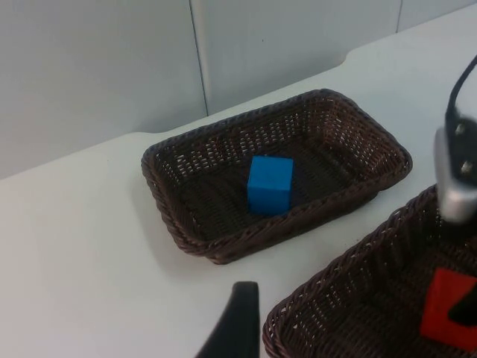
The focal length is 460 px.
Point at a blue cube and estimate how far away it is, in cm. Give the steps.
Location: (270, 184)
Endpoints: (247, 184), (291, 187)
Size in pixels = sqrt((291 - 247)^2 + (187 - 184)^2) = 44 px
Physical size: about 5.0 cm
Depth = focal length * physical size / size in pixels = 460 * 5.0 / 44 = 52.3 cm
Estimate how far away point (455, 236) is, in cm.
44.9
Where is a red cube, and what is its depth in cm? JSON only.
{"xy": [447, 309], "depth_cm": 41.1}
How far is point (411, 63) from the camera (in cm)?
79.2
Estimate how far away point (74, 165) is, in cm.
66.5
